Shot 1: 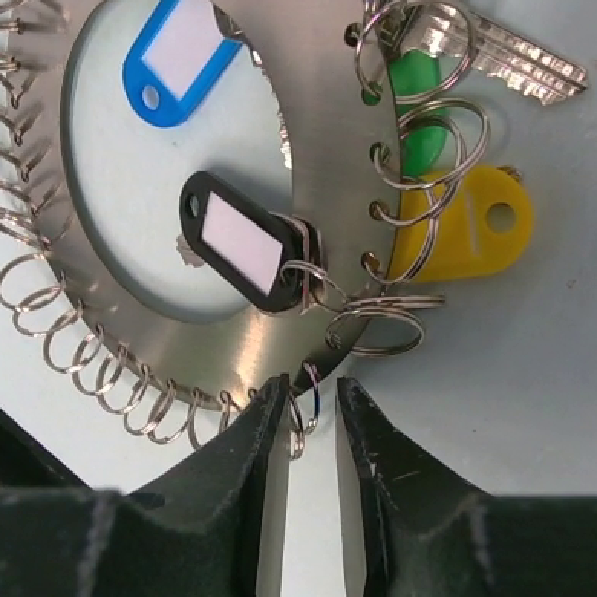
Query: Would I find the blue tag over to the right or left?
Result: Left.
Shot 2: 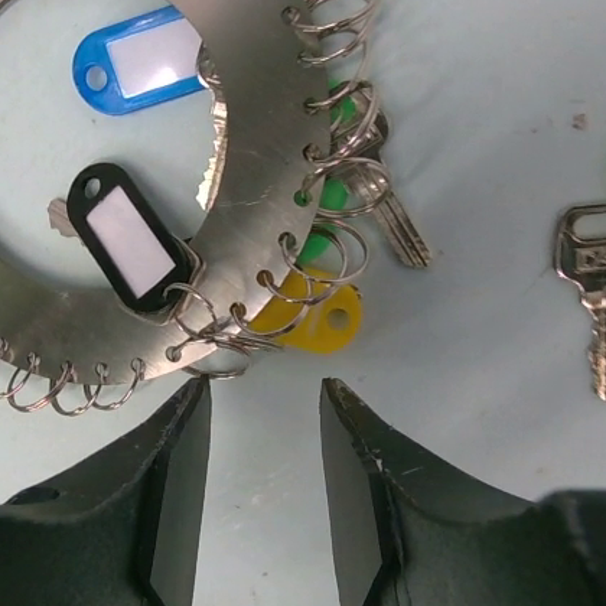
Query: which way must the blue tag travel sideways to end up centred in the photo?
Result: Right.
